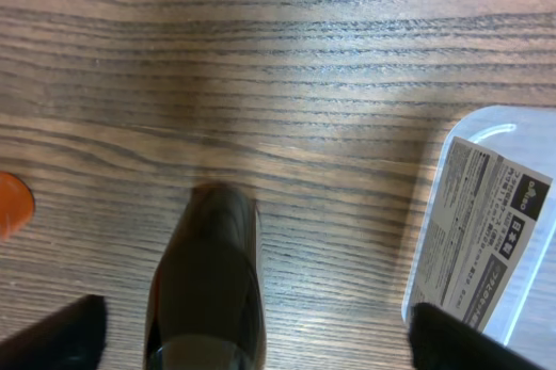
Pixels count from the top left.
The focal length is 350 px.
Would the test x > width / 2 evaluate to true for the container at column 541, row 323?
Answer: Yes.
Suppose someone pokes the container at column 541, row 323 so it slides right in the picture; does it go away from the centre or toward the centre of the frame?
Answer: Away from the centre.
